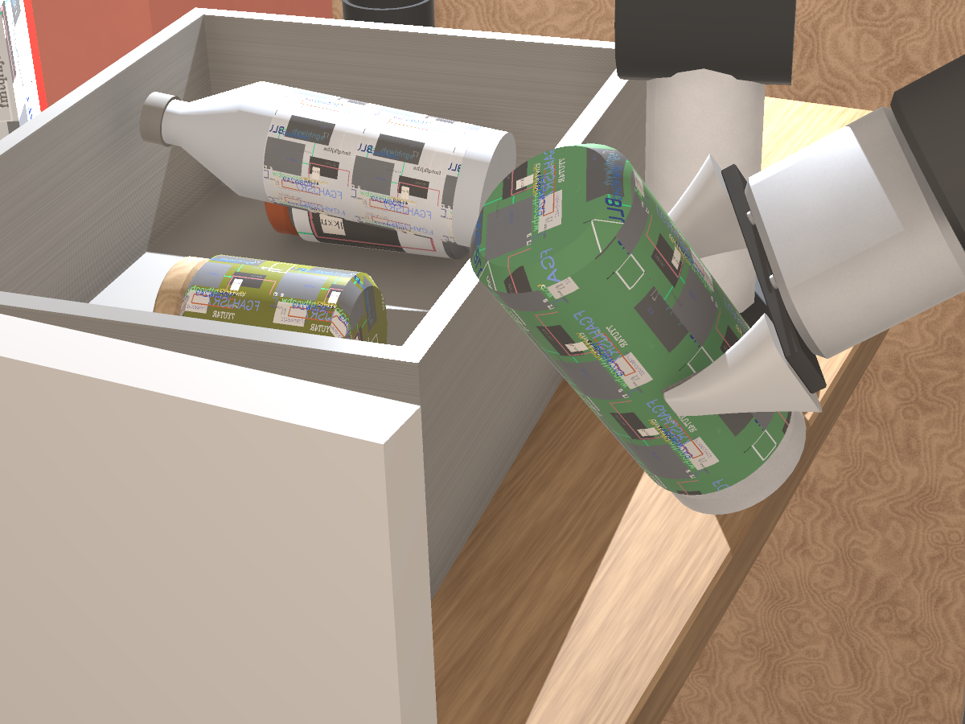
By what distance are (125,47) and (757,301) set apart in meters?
1.501

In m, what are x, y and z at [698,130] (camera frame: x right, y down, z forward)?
(0.107, -0.114, 0.890)

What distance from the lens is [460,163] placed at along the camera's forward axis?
0.975 m

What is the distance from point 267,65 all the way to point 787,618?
840 mm

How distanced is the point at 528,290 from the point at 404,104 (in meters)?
0.562

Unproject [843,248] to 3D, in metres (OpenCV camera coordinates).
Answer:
(0.119, -0.037, 0.593)

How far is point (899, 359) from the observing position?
60.77 inches

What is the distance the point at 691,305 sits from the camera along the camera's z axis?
60.7 cm

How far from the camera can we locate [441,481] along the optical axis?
784 millimetres

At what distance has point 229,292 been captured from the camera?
2.970 ft

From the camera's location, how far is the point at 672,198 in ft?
2.996

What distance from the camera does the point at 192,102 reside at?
3.405 ft

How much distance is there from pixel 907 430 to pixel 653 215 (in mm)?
1036

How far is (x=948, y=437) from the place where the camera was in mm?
1557

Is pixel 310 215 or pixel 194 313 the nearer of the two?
pixel 194 313

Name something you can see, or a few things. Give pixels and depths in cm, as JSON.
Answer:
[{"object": "jar", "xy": [628, 321], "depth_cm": 59.2}]

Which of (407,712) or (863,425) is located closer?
(407,712)
